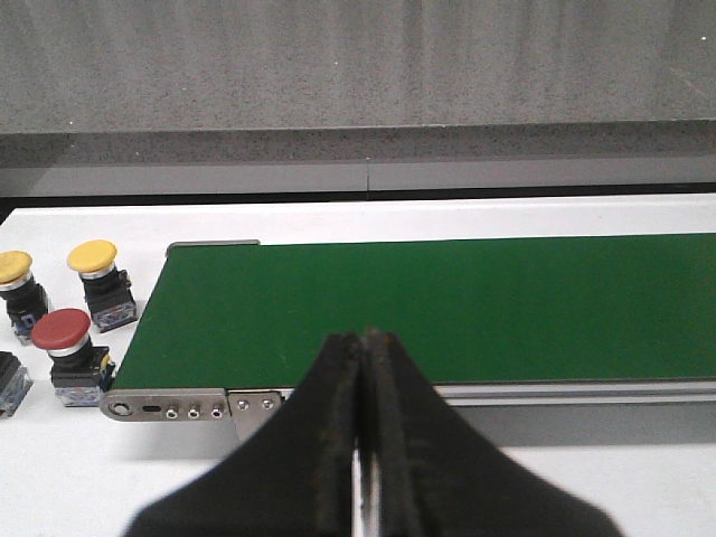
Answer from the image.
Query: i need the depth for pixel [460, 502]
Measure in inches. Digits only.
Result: 2.5
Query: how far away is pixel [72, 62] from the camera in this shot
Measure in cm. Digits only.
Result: 75.0
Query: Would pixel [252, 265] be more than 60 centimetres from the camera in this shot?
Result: no
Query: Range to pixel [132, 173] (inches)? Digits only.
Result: 24.6
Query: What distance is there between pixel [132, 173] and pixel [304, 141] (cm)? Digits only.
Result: 20.3
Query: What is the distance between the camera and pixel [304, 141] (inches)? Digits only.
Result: 23.4
